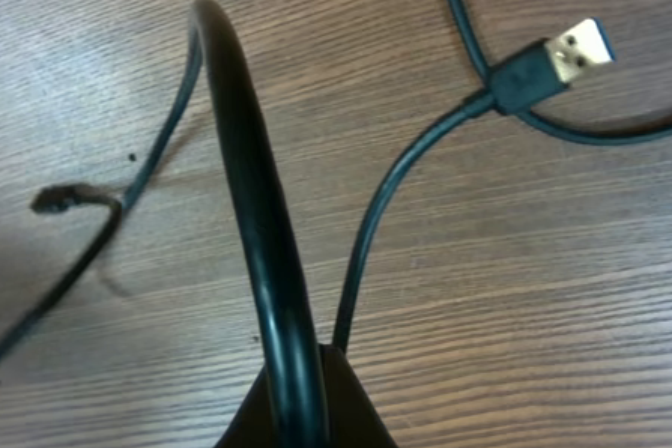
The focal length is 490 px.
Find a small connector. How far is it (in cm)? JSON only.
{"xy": [535, 72], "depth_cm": 21.2}
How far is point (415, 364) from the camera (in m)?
0.265
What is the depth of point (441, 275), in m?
0.248
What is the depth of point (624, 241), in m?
0.229
